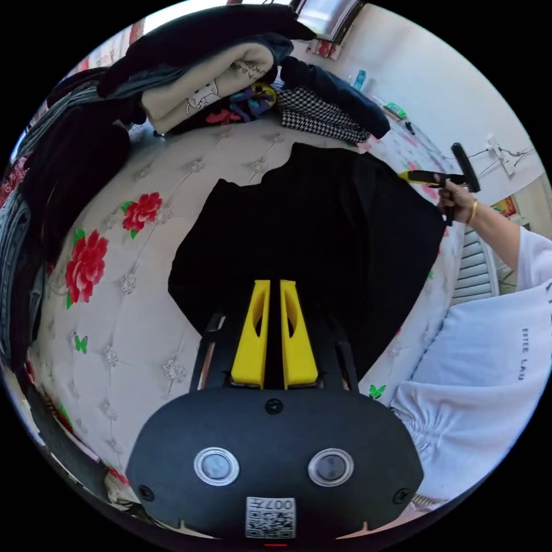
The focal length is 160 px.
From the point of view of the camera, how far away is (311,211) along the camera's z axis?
0.245m

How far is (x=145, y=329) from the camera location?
0.174 metres

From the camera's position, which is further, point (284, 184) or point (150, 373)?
point (284, 184)

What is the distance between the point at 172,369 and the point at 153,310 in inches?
3.31

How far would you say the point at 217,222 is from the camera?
21.2 cm

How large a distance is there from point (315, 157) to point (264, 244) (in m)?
0.239

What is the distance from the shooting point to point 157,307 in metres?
0.184

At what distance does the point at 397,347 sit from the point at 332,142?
0.512m

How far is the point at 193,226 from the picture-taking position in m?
0.209

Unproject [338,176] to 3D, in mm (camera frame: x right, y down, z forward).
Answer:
(121, -206, 274)

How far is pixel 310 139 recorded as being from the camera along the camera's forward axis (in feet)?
1.038

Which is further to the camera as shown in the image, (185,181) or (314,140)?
(314,140)

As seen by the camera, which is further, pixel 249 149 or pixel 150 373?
pixel 249 149

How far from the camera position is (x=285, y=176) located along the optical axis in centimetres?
25.5

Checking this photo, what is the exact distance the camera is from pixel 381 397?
209mm

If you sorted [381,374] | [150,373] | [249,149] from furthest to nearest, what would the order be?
[249,149]
[381,374]
[150,373]

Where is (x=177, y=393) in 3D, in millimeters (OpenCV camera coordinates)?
(-139, 156, 164)

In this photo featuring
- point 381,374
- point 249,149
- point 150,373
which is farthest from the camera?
point 249,149

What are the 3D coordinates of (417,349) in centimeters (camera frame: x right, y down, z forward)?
(28.9, 14.7, 24.3)

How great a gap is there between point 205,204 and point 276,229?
11.5 centimetres

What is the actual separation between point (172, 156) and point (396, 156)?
2.412 ft

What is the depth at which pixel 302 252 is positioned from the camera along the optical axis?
0.754 feet

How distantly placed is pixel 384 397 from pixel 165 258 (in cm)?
43.7
